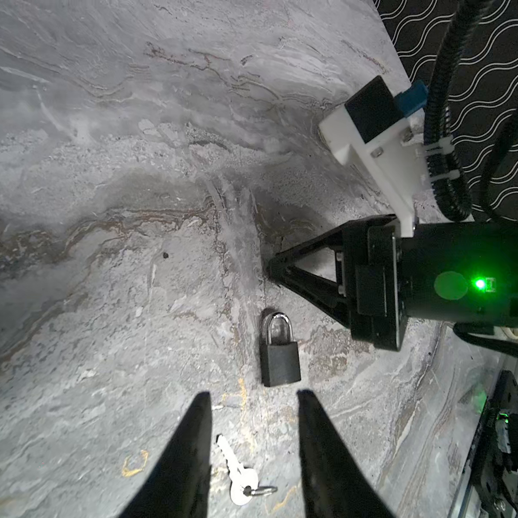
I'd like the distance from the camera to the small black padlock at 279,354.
22.2 centimeters
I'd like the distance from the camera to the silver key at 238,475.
19.4 centimeters
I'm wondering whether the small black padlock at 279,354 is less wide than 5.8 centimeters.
Yes
